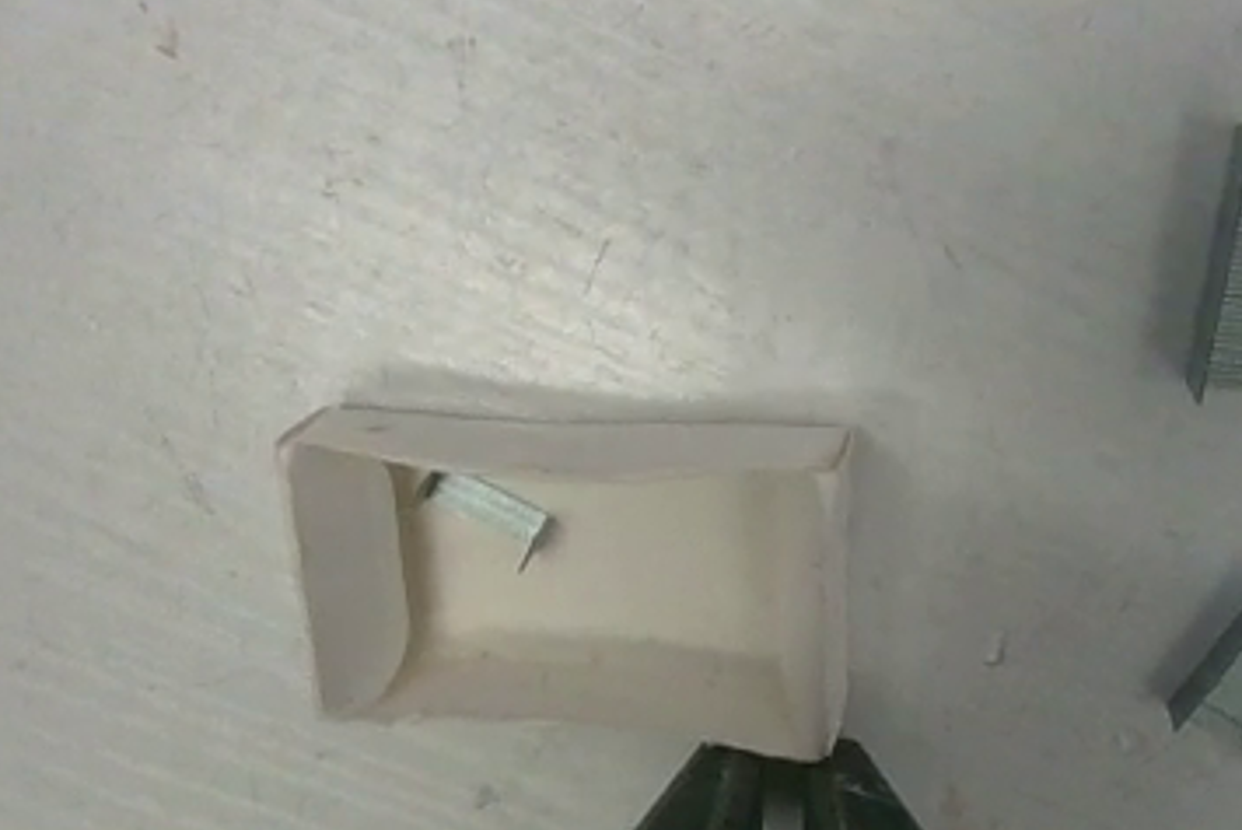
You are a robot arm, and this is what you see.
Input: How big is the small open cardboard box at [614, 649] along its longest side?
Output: About 5.6 cm.
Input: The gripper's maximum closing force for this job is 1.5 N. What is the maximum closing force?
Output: The maximum closing force is 1.5 N.
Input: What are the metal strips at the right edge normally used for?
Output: Fastening papers together, as staples
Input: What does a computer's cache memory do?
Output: Stores frequently used data for quick access
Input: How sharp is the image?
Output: Soft and slightly blurry
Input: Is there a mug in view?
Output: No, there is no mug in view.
